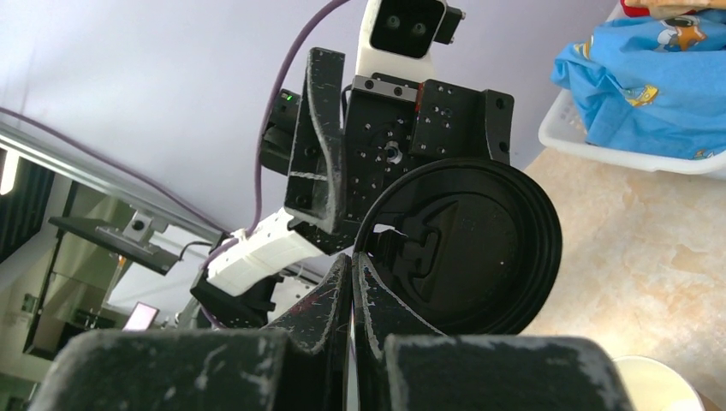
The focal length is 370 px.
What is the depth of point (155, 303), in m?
3.431
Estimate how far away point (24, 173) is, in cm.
371.3
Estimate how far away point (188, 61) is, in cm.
64.5
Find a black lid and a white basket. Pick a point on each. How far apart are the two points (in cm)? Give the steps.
Black lid: at (465, 253), depth ≈ 16.9 cm
White basket: at (563, 133), depth ≈ 52.7 cm
Difference in the image plane ≈ 27.3 cm
Depth difference = 52.7 - 16.9 = 35.8 cm
Distance = sqrt(difference in the image plane^2 + depth difference^2) = sqrt(27.3^2 + 35.8^2) = 45.0 cm
